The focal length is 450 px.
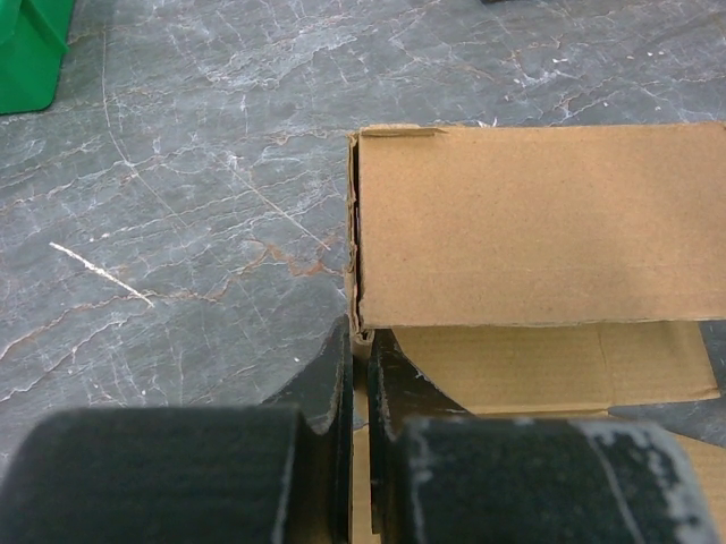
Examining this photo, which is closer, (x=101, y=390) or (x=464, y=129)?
(x=464, y=129)

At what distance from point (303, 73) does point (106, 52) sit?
5.10 inches

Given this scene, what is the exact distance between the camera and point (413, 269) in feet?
0.334

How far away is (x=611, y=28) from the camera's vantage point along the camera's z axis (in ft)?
0.941

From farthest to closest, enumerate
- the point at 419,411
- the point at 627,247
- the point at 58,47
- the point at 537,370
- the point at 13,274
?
1. the point at 58,47
2. the point at 13,274
3. the point at 537,370
4. the point at 627,247
5. the point at 419,411

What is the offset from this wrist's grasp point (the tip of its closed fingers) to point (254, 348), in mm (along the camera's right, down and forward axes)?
(-50, 15, 54)

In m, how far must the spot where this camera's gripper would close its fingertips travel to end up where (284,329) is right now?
0.069

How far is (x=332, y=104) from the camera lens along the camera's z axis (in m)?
0.262

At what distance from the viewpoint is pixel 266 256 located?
222 millimetres

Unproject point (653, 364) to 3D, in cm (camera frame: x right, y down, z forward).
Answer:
(12.4, 4.0, 19.3)

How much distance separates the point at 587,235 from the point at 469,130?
0.042 meters

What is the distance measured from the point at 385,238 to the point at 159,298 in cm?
15.2

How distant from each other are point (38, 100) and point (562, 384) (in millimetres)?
318

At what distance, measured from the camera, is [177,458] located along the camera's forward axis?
0.104 ft

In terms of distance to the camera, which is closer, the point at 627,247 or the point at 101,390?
the point at 627,247

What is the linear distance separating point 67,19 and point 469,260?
0.330 m

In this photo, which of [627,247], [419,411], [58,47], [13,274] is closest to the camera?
[419,411]

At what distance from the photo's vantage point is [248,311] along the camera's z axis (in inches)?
8.30

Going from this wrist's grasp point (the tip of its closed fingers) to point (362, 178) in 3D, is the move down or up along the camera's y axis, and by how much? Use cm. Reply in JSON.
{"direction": "up", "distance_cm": 4.4}

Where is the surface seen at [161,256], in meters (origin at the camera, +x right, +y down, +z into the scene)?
(-0.105, -0.008, 0.223)

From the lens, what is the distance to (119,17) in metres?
0.294

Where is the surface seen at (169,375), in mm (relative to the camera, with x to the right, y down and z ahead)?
(-90, 46, 199)

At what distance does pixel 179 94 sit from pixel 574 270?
25.5 cm

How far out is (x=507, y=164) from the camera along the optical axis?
11.6 centimetres

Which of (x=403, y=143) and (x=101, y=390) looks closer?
(x=403, y=143)

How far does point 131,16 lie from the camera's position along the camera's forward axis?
0.295m

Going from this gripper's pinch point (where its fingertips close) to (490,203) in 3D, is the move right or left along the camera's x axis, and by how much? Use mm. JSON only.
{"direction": "right", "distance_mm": 32}
